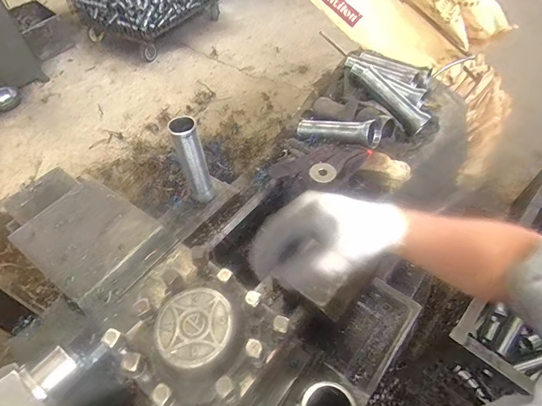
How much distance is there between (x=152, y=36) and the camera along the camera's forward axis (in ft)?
7.951

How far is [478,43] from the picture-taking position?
1086 mm

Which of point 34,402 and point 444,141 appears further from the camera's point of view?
point 444,141

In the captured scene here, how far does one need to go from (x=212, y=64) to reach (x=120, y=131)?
799mm

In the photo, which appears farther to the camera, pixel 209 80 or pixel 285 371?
pixel 209 80

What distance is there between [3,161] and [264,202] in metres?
1.980

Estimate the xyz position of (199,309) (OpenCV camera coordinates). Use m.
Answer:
(-0.076, 0.114, 0.380)

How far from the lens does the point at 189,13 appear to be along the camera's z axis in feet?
8.403

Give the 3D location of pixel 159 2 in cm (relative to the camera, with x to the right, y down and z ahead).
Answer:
(-74.4, -134.0, 235.9)

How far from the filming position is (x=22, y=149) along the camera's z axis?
2090 mm

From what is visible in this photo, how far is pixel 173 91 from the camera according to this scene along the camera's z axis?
2306mm

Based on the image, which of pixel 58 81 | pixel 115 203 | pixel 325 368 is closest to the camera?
pixel 325 368

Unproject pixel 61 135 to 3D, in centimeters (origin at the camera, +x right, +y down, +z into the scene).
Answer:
(-126.2, -41.1, 214.5)

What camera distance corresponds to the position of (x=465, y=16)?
100.0cm

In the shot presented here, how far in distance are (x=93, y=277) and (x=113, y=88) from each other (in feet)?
7.133

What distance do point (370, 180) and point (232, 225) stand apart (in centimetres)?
30.2

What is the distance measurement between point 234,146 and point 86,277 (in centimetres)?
148.4

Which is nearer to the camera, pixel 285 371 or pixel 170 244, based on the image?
pixel 285 371

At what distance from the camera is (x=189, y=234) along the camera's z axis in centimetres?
71.9

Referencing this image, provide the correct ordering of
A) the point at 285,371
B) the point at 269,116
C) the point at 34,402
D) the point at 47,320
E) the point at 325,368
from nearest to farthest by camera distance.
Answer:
the point at 34,402, the point at 285,371, the point at 325,368, the point at 47,320, the point at 269,116

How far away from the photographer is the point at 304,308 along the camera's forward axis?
512 mm

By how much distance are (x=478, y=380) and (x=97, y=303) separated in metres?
0.941

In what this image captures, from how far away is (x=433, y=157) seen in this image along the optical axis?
830mm
